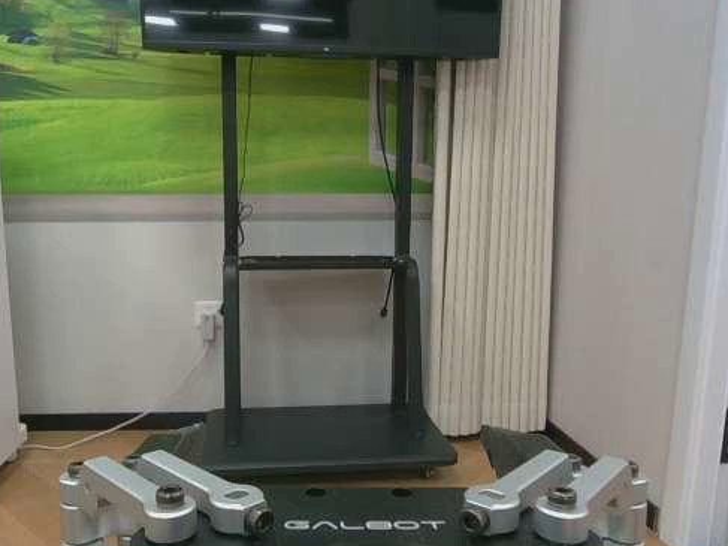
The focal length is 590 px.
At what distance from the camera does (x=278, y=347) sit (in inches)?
74.82

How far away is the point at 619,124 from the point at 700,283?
1.643 feet

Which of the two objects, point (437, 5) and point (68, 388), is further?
point (68, 388)

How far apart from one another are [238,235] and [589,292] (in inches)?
39.87

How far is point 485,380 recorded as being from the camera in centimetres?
185.7

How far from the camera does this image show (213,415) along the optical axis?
1770 mm

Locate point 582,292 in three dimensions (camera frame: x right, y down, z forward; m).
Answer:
(0.622, 0.058, 1.731)

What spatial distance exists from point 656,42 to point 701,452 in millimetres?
926

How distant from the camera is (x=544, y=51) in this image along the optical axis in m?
1.756

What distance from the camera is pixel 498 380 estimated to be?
1.855 m

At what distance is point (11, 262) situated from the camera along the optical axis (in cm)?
174.2

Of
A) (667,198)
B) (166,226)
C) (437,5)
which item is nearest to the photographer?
(667,198)

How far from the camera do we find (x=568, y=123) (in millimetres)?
1789

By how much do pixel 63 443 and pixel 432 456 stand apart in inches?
44.84

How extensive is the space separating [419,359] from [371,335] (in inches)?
11.76

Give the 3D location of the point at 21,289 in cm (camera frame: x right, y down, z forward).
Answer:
(-108.5, 5.1, 176.5)

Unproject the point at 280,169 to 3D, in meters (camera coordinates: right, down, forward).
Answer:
(-0.264, -0.321, 1.830)

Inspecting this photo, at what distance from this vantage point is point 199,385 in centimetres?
188.5

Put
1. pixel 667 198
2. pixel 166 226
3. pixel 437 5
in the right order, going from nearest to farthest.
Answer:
1. pixel 667 198
2. pixel 437 5
3. pixel 166 226

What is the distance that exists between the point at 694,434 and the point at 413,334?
710 millimetres

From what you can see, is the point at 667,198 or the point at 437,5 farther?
the point at 437,5

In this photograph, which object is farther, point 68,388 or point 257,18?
point 68,388

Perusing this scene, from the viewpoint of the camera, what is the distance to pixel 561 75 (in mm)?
1825
